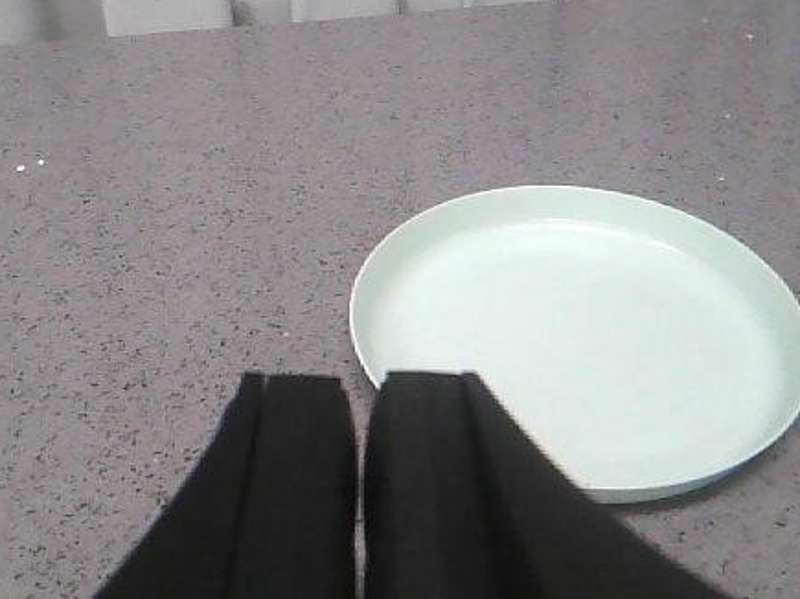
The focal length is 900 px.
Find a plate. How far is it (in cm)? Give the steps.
Location: (644, 346)
Edges: (397, 228), (785, 430)
Size in pixels = √((785 - 397)² + (430 - 228)²) = 437 px
Actual size ≈ 18.2 cm
Distance = focal length × actual size / size in pixels = 900 × 18.2 / 437 = 37.5 cm
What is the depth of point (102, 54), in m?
0.650
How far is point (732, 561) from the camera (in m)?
0.299
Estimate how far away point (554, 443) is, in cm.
33.9
